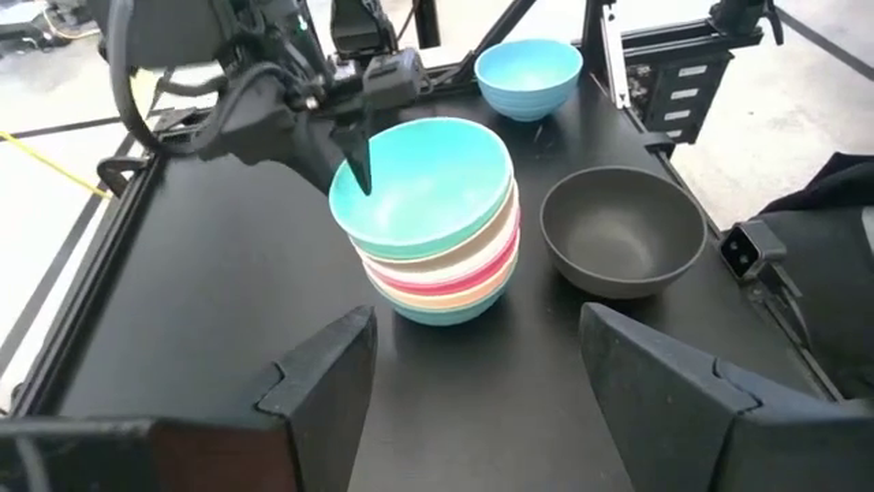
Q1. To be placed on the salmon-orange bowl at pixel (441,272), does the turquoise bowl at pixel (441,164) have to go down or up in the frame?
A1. Down.

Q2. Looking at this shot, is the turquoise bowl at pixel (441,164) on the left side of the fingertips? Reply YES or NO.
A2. YES.

